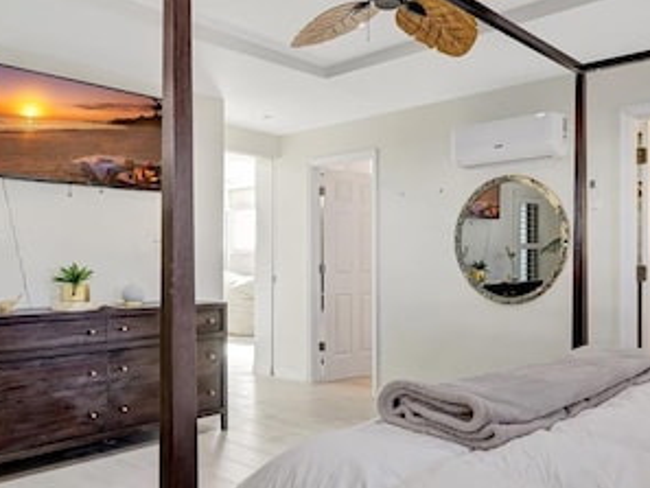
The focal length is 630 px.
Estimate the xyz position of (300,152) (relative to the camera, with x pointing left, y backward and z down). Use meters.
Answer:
(0.21, -6.12, -0.87)

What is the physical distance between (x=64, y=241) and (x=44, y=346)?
0.87 metres

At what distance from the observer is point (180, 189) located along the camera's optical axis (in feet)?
4.47

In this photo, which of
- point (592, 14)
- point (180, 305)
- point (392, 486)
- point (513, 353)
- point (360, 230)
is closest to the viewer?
point (392, 486)

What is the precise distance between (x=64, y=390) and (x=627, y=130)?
3.69 metres

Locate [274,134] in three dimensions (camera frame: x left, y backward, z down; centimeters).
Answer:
(47, -626, -106)

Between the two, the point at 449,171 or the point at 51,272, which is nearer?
the point at 51,272

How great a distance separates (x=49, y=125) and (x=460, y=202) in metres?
2.89

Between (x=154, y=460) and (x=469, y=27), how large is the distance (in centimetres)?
285

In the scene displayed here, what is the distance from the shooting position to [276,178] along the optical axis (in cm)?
636

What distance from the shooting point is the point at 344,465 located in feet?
3.91

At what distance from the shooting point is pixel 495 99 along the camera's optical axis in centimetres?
467

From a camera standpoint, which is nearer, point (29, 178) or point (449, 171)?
point (29, 178)

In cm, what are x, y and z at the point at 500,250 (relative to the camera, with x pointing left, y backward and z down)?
(-132, -463, 5)

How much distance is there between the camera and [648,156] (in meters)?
3.95

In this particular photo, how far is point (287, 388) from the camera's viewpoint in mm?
5650

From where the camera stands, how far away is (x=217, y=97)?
4.90 metres

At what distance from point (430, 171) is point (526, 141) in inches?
37.7

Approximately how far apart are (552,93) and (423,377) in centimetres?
241

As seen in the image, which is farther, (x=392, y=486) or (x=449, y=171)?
(x=449, y=171)

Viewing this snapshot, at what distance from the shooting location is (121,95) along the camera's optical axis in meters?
4.30

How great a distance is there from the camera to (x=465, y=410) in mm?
1358

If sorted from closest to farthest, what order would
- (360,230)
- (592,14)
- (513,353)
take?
(592,14), (513,353), (360,230)
